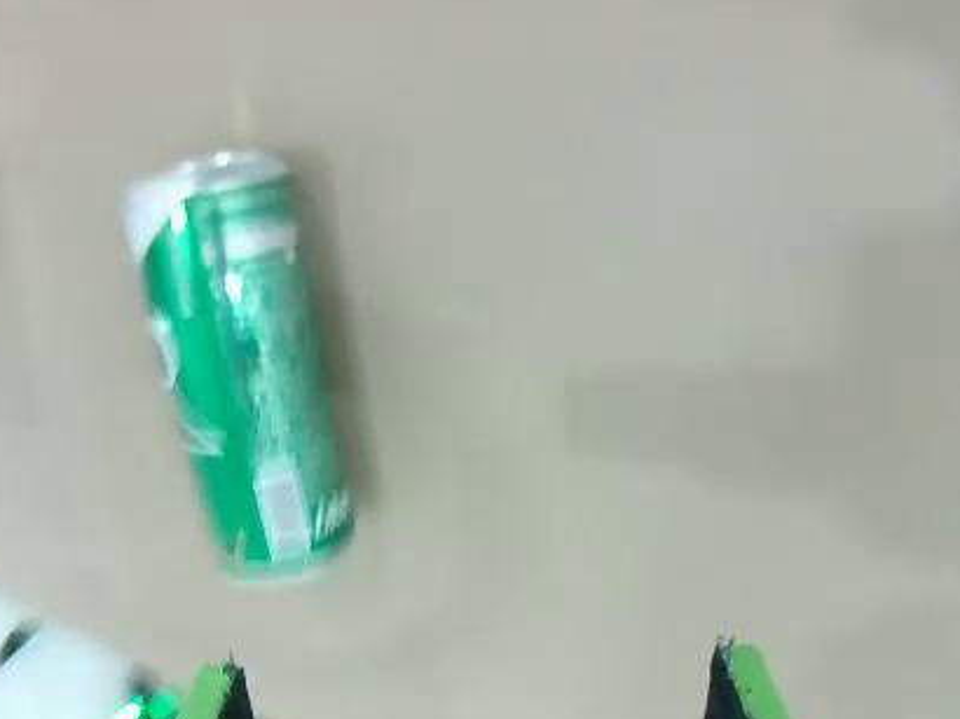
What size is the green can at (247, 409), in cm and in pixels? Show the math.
True size ≈ 13.7 cm
Edge pixels: (199, 158), (280, 575)
Size in pixels = √((280 - 199)² + (575 - 158)²) = 425 px
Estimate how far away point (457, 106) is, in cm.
23.8
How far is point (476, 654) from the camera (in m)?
0.320
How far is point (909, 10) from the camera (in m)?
0.175
